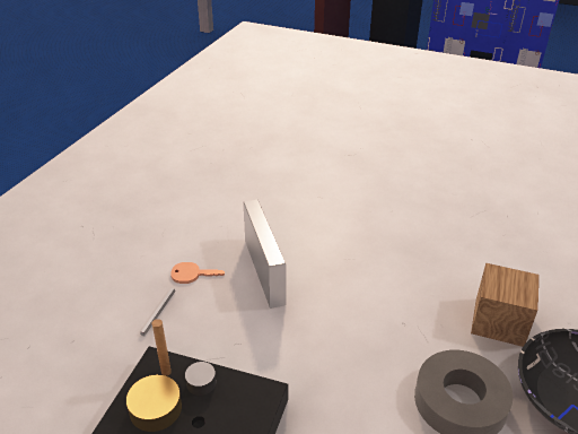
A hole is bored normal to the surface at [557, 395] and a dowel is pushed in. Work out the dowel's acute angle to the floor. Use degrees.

90

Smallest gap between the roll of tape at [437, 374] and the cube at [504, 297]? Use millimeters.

38

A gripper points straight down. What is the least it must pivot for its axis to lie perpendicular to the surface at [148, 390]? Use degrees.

0

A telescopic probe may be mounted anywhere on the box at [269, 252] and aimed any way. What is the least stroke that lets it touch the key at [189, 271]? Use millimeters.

30

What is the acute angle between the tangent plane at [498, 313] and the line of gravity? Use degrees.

0

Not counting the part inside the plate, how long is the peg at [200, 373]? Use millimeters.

11

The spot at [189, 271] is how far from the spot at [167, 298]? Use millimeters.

40

